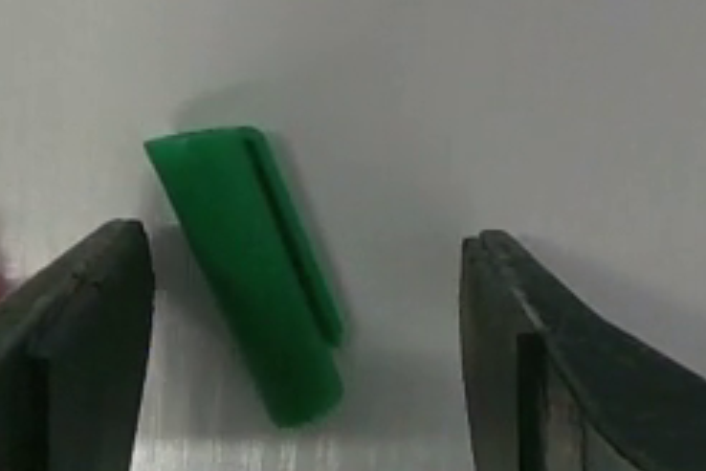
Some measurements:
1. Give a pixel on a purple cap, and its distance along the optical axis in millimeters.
I can't see the purple cap here.
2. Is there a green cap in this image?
yes
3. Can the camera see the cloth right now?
no
